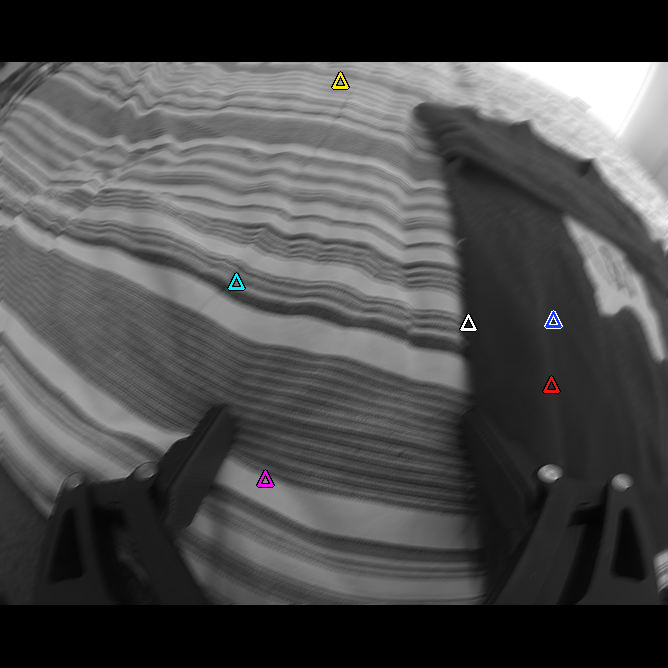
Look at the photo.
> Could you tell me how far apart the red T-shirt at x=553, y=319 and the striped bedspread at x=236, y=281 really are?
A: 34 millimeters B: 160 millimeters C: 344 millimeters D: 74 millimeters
B
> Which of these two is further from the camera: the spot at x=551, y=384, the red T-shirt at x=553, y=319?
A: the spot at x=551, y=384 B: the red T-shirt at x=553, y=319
B
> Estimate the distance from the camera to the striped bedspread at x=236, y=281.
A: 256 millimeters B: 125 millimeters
B
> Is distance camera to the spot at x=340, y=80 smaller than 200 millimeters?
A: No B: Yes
A
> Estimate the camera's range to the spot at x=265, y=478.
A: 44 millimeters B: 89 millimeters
B
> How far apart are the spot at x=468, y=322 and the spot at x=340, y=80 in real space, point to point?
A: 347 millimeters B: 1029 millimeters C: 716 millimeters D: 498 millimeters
A
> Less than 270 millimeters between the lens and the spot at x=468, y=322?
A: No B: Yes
B
